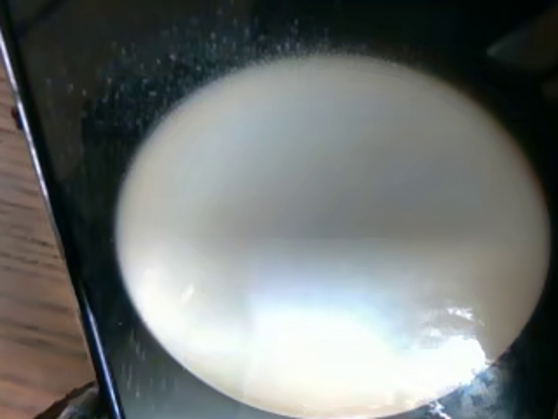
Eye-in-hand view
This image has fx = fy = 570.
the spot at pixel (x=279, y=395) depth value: 0.083 m
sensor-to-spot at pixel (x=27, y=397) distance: 0.102 m
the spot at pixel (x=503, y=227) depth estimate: 0.070 m
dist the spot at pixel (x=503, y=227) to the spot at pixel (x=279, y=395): 0.040 m
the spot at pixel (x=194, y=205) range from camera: 0.073 m
